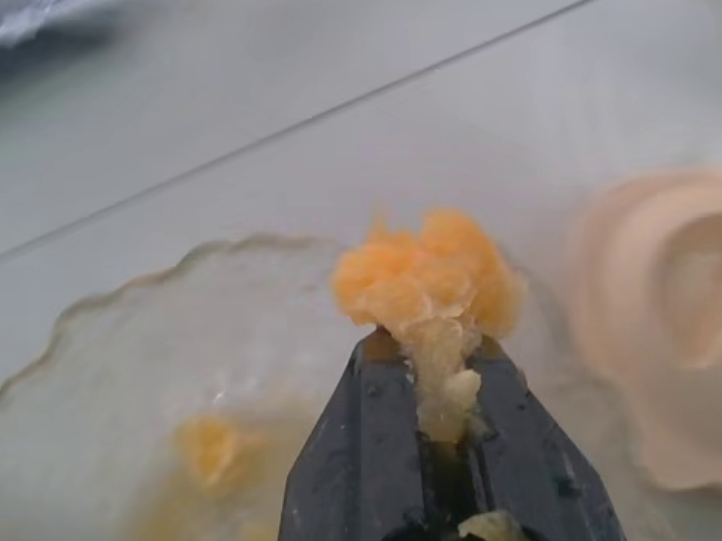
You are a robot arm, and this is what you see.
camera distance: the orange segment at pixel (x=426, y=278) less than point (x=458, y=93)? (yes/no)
Yes.

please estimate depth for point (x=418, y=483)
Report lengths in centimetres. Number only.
6.2

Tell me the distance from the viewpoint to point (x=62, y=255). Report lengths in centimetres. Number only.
23.7

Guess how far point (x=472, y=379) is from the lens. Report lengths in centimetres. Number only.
7.5

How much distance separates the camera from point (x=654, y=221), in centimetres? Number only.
21.8

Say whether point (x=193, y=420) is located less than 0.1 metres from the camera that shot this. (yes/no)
No.

